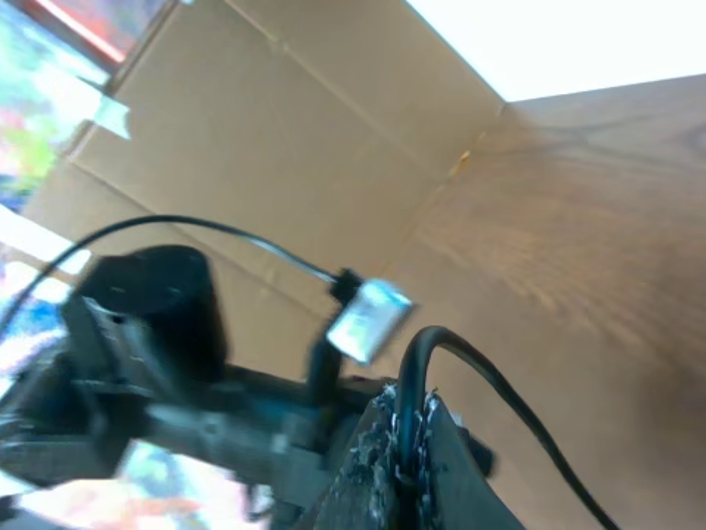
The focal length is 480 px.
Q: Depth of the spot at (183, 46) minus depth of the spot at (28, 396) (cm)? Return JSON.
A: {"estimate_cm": 58.1}
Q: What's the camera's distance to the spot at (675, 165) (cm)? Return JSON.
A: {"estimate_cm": 50.2}
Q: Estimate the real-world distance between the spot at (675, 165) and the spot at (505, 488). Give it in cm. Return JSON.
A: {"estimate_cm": 39.7}
